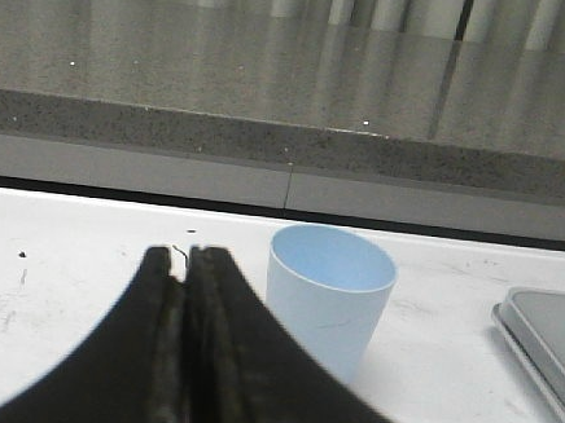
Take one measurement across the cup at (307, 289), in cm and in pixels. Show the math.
True span ≈ 6.7 cm
Endpoints: (267, 272), (378, 320)
Span in the image = √((378 − 267)² + (320 − 272)²) = 121 px
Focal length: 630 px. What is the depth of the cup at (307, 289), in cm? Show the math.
Depth = focal length × true span ÷ span in the image = 630 × 6.7 ÷ 121 = 34.9 cm
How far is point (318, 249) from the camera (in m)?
0.418
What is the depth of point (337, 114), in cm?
61.6
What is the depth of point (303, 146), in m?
0.574
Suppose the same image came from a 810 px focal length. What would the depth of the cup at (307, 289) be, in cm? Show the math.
Depth = focal length × true span ÷ span in the image = 810 × 6.7 ÷ 121 = 44.9 cm
